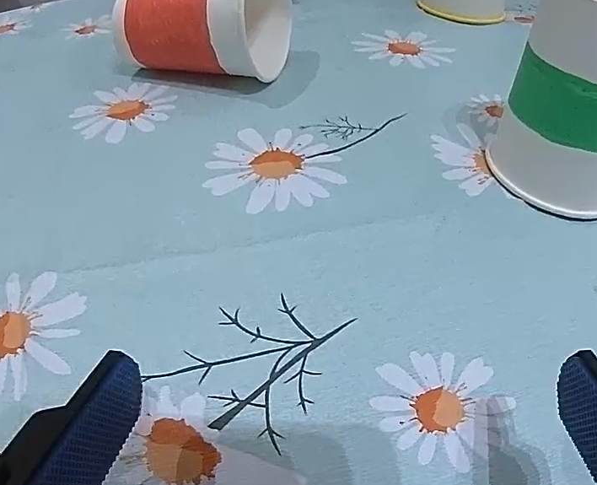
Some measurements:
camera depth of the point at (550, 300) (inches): 7
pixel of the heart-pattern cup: Can't see any heart-pattern cup.
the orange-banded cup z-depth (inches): 10
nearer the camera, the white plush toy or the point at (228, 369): Not found.
